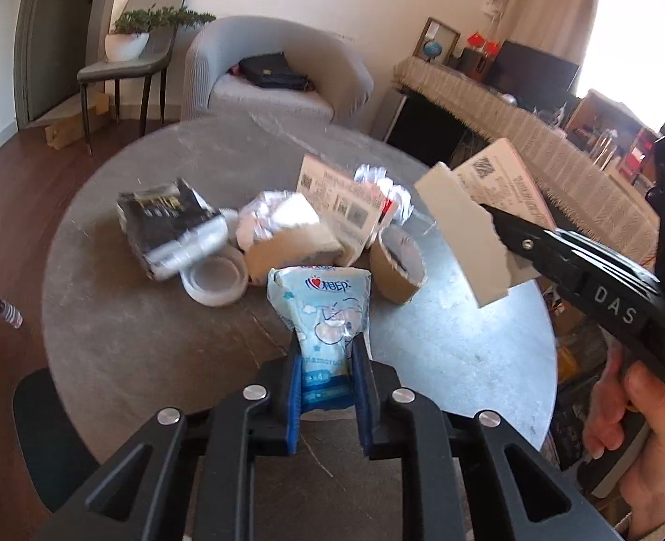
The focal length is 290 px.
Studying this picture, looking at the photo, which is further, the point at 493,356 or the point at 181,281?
the point at 493,356

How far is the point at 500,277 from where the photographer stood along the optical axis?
12.3 centimetres

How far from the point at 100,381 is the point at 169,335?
1.83 inches

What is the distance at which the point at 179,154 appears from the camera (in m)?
0.233

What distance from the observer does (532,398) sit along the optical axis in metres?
0.172

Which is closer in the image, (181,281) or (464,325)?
(181,281)

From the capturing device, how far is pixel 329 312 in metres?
0.114

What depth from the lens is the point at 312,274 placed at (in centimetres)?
12.3

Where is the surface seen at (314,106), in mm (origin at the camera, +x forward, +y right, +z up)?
(960, -67, 618)

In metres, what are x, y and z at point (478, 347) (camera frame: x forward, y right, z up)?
(0.191, 0.110, -0.058)

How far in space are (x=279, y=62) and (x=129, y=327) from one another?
1.393m

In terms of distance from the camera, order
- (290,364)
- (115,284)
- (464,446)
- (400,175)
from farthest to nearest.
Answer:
(400,175) > (115,284) > (290,364) > (464,446)

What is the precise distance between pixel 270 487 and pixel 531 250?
6.25 inches

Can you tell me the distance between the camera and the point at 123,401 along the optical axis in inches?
3.79

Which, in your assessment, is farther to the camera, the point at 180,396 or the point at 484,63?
the point at 484,63

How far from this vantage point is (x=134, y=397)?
0.329 feet

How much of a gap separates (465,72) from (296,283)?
5.992 ft

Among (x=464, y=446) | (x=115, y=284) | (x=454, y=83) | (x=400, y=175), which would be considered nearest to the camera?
(x=464, y=446)

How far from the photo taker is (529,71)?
1061mm

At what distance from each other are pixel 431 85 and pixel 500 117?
502mm

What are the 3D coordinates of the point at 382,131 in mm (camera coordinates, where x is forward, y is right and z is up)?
(1491, 286, 791)

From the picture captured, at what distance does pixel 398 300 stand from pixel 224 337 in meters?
0.117

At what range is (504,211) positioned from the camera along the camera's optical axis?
0.128m
